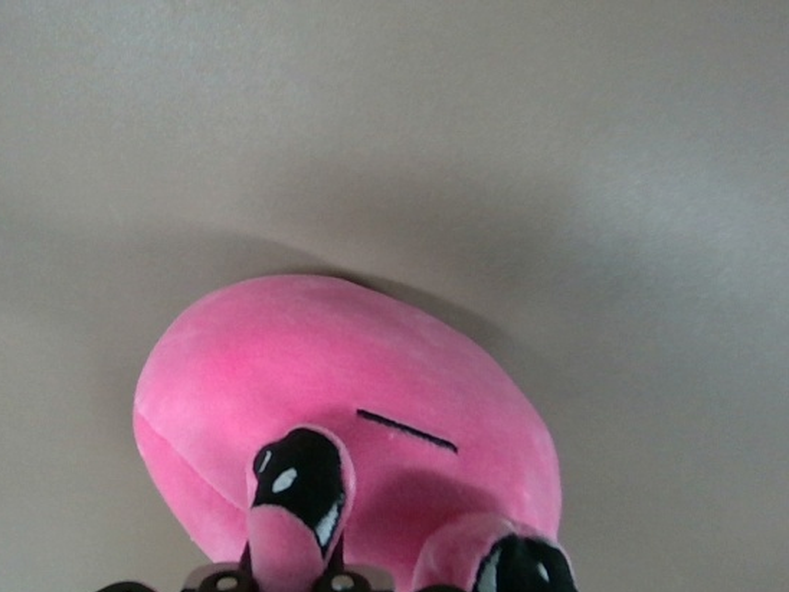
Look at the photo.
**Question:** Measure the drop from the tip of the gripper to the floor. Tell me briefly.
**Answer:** I'd estimate 15.2 centimeters.

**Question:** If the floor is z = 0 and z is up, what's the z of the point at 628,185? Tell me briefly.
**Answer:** Its height is 0.0 centimeters.

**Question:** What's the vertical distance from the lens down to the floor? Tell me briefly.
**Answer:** It's 28.1 centimeters up.

